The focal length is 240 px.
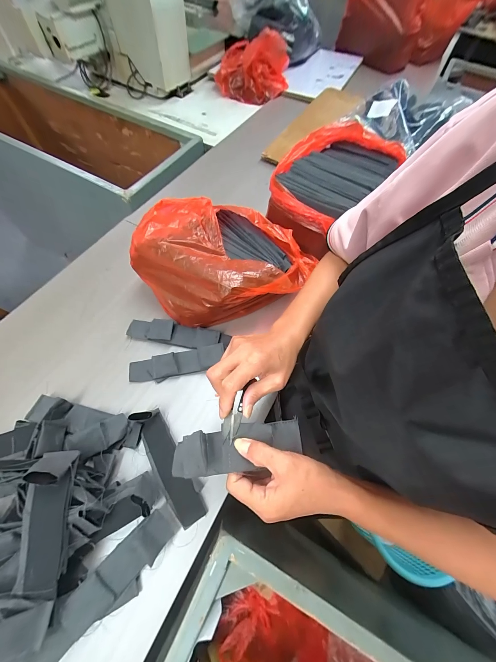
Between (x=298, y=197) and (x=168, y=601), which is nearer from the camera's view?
(x=168, y=601)

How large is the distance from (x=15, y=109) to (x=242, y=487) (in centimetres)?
286.7

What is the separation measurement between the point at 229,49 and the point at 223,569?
4.974 feet

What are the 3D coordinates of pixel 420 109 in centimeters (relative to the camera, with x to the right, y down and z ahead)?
(60.9, -77.9, 85.3)

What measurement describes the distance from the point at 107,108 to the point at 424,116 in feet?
4.466

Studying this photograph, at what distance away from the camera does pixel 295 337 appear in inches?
11.76

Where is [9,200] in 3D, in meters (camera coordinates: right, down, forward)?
(-1.284, -0.702, 1.302)

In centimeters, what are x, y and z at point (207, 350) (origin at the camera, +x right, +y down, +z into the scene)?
(-8.2, 4.0, 49.0)

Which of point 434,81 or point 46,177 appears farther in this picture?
point 434,81

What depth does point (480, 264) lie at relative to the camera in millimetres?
148

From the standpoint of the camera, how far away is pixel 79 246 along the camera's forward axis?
1.503 metres

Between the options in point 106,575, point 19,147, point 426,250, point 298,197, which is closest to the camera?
point 426,250

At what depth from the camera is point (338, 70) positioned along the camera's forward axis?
1069mm

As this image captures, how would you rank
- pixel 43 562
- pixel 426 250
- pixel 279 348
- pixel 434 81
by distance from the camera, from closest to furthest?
pixel 426 250 → pixel 279 348 → pixel 43 562 → pixel 434 81

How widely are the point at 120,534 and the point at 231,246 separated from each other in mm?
525

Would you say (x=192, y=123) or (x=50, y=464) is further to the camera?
(x=192, y=123)

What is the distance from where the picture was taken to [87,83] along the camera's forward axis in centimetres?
147.6

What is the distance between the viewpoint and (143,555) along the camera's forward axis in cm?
33.7

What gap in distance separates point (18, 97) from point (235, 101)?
1702 millimetres

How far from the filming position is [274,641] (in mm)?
678

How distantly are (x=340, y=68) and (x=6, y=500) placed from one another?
1.789 metres

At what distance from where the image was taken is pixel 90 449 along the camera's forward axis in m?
0.403

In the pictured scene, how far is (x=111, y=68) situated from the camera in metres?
1.459
